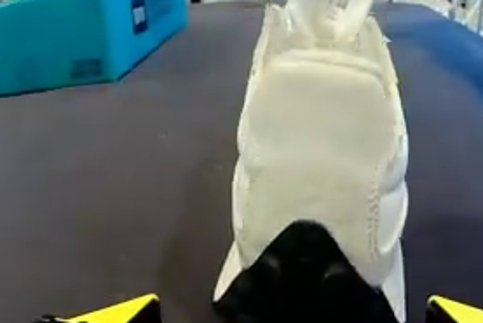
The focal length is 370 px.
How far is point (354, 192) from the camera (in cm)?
11.3
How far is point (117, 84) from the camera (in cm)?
42.5
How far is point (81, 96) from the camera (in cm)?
40.0
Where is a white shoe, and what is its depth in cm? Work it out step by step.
Position in the image: (321, 126)
Endpoints: (243, 109), (406, 130)
Apparent span = √((406 − 243)² + (130 − 109)²) = 164 px
Physical span ≈ 5.2 cm
Distance = focal length × physical span / apparent span = 370 × 5.2 / 164 = 11.7 cm
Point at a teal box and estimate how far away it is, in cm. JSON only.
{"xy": [88, 30], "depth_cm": 39.2}
